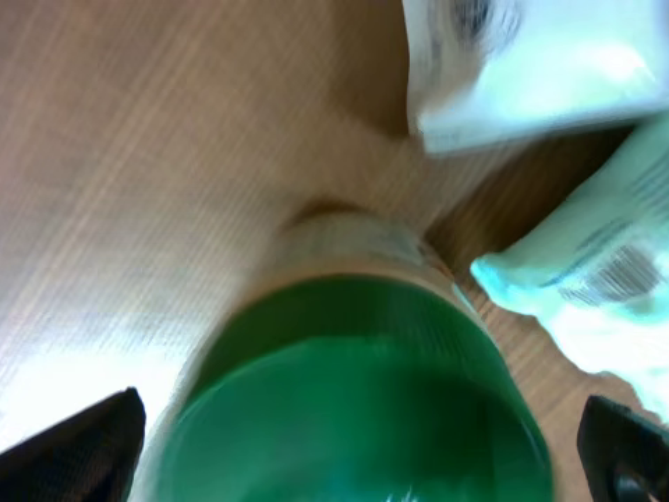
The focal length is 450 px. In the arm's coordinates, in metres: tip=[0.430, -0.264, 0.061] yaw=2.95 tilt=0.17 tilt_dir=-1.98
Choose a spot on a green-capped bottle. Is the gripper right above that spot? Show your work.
Green-capped bottle: at (351, 398)
Spot straight below the gripper: (354, 305)
Offset right in the picture ≈ -0.002 m
Offset up in the picture ≈ 0.020 m (as if seen from straight overhead; perspective puts the point's pixel below the landing spot)
Picture right, in the arm's axes = (cos(yaw), sin(yaw)) = (cos(2.95), sin(2.95)) = (-0.982, 0.190)
Picture up, in the arm's axes = (-sin(yaw), cos(yaw)) = (-0.190, -0.982)
Move = offset right × picture right + offset up × picture up = -0.002 × (-0.982, 0.190) + 0.020 × (-0.190, -0.982) = (-0.002, -0.020) m
Target = tip + move = (0.430, -0.264) + (-0.002, -0.020) = (0.428, -0.284) m
Distance to move = √((-0.002)² + (-0.020)²) = 0.02010 m
Lined up (within 0.02 m)? 0.02010 ≥ 0.02, so no
